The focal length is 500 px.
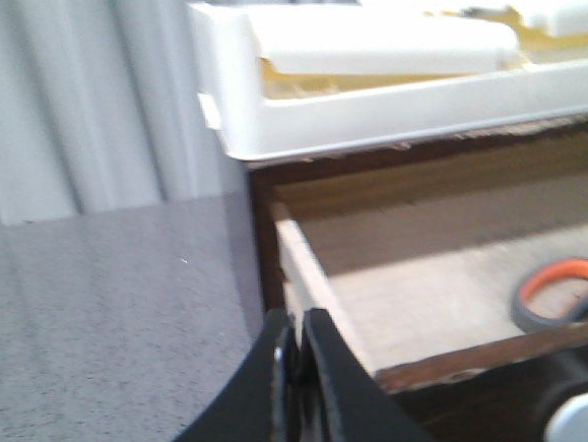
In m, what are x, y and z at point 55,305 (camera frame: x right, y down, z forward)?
(-0.251, 0.088, 0.537)

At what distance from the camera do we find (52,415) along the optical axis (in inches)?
15.68

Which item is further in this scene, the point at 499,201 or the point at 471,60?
the point at 499,201

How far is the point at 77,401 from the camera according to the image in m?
0.408

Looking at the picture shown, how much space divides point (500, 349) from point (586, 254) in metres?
0.215

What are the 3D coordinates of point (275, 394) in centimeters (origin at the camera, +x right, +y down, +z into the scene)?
(-0.3, 2.7, 7.9)

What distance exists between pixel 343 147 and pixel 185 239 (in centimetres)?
42.6

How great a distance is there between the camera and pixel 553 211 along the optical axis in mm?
357

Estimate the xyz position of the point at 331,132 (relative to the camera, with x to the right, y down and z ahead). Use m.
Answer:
(0.020, -0.046, 0.259)

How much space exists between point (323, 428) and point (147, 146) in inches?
27.60

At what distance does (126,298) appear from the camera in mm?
536

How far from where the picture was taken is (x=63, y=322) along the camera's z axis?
507 millimetres

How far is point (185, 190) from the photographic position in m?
0.770

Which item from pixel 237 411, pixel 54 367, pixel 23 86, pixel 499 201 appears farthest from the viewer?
pixel 23 86

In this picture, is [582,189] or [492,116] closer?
[492,116]

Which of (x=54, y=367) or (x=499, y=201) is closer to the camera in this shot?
(x=499, y=201)

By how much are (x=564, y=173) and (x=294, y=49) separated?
0.274m

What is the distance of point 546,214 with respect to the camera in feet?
1.163

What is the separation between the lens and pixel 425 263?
312mm

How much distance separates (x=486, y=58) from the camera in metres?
0.268

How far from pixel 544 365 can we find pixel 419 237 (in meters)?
0.186

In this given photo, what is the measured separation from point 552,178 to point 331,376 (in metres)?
0.377

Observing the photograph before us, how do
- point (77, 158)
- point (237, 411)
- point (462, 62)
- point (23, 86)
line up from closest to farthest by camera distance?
point (237, 411) → point (462, 62) → point (23, 86) → point (77, 158)
